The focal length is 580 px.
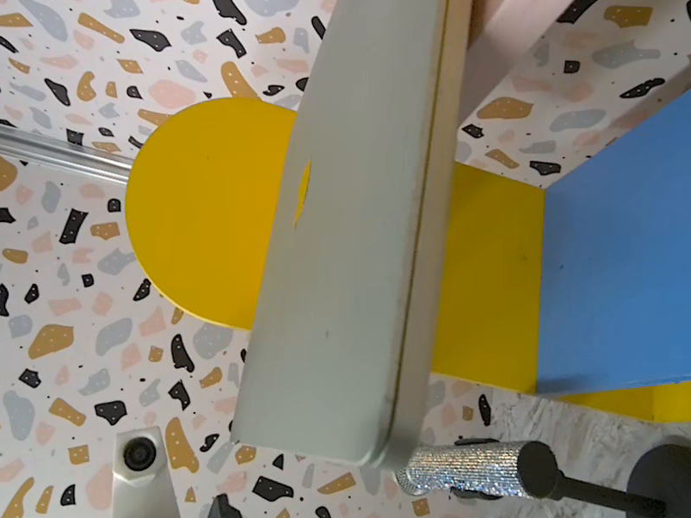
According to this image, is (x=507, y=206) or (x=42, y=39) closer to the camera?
(x=507, y=206)

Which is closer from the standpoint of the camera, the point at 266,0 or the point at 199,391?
the point at 266,0

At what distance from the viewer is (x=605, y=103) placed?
62.4 cm

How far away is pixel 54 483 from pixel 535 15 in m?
0.868

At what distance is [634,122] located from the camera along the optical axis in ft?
2.106

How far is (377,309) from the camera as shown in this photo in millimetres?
112

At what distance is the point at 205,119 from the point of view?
0.509 m

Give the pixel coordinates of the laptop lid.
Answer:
(344, 239)

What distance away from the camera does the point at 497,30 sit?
4.87 inches

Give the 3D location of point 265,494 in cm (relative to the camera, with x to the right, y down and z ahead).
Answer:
(-11.6, 32.0, 85.2)

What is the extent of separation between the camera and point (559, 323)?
20.79 inches

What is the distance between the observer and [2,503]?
774 mm

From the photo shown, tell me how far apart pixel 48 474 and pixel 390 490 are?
486 mm

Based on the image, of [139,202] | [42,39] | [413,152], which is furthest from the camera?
[42,39]

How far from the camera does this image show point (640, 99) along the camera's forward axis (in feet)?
2.003

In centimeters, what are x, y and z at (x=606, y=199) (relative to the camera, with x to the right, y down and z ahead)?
(22.8, -4.9, 50.0)

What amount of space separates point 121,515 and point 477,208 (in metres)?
0.396

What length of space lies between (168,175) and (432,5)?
40.8 cm
